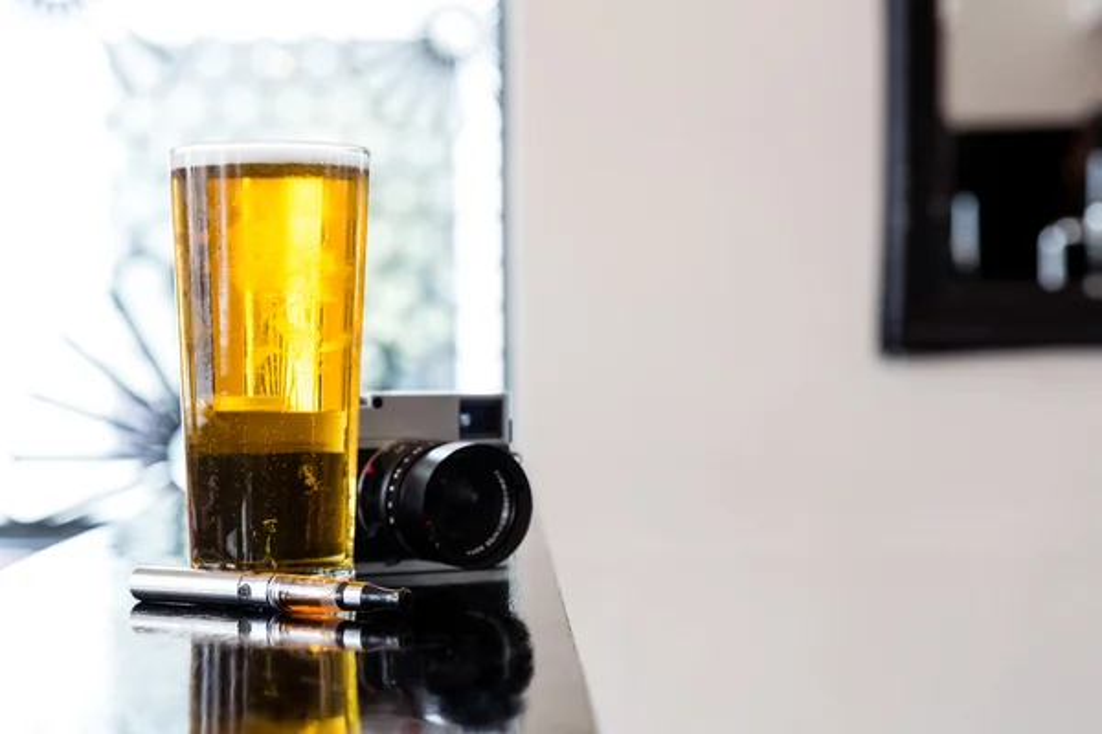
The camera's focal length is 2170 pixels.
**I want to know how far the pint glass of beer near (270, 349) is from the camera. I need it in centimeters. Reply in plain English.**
It's 86.8 cm away.

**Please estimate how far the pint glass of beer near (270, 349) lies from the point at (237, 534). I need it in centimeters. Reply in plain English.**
Close to 7.5 cm.

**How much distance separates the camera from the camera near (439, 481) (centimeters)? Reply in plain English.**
I'd say 93.5 cm.

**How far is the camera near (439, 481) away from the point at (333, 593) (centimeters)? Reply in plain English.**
Just about 15.8 cm.

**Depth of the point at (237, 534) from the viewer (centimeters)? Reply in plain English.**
Estimated at 85.4 cm.

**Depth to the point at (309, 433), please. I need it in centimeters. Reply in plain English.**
The camera is 86.8 cm from the point at (309, 433).

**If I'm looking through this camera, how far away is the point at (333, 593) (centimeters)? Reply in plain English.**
That's 78.3 cm.

